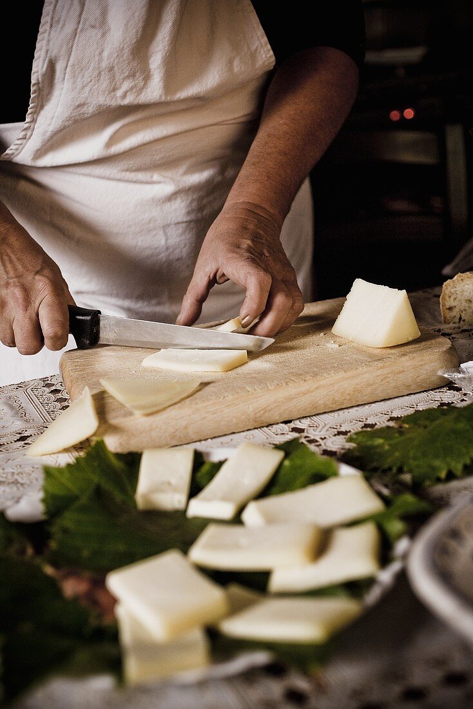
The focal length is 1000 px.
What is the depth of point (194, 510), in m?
0.718
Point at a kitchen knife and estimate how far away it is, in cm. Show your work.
Pixel: (153, 334)
Edges: (69, 325), (270, 344)
Apparent span = sqrt((270 - 69)**2 + (344 - 325)**2) = 202 px
Real span ~ 20.1 cm
Depth = focal length * real span / apparent span = 1000 * 20.1 / 202 = 99.5 cm
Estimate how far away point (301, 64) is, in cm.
118.8
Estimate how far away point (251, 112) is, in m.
1.210
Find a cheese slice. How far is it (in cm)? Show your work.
Pixel: (318, 503)
Edges: (241, 516), (377, 496)
Apparent span = sqrt((377 - 241)**2 + (516 - 496)**2) = 137 px
Real span ~ 9.5 cm
Depth = focal length * real span / apparent span = 1000 * 9.5 / 137 = 69.3 cm
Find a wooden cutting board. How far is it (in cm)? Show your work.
Pixel: (261, 383)
Edges: (71, 398), (457, 358)
Apparent span = sqrt((457 - 71)**2 + (398 - 358)**2) = 388 px
Real span ~ 35.6 cm
Depth = focal length * real span / apparent span = 1000 * 35.6 / 388 = 91.8 cm
